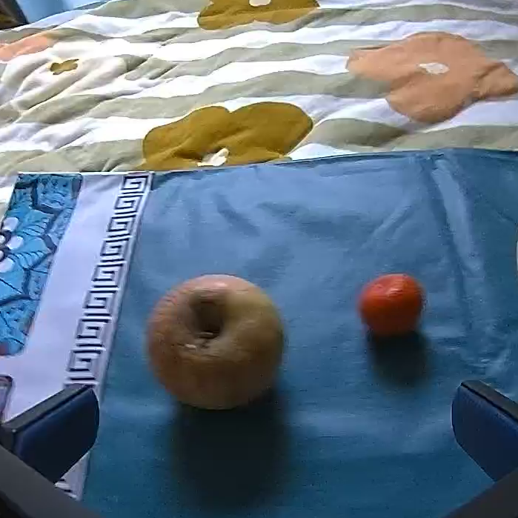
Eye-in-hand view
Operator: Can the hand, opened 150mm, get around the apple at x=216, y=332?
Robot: Yes.
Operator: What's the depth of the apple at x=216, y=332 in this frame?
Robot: 278mm.
